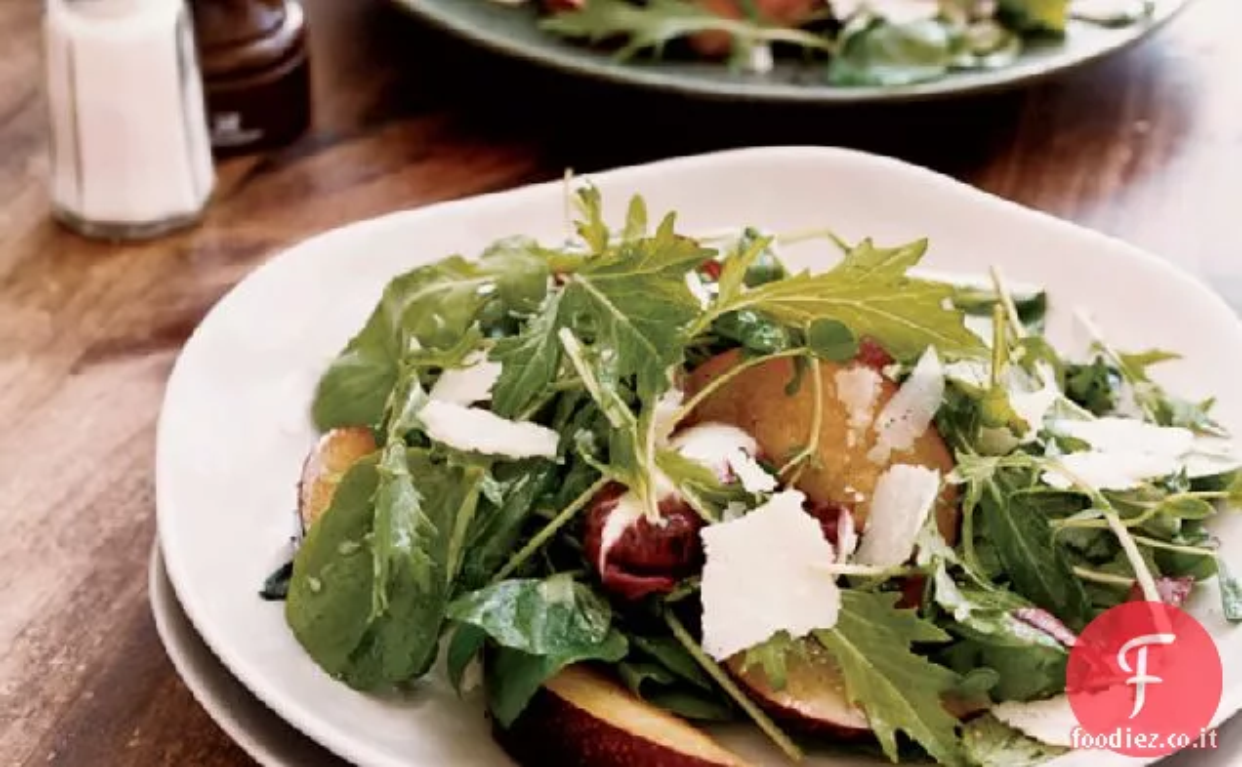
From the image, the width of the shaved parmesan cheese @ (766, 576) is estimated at 32 millimeters.
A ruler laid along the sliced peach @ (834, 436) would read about 64 millimeters.
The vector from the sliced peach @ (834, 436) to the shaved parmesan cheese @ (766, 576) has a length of 55 millimeters.
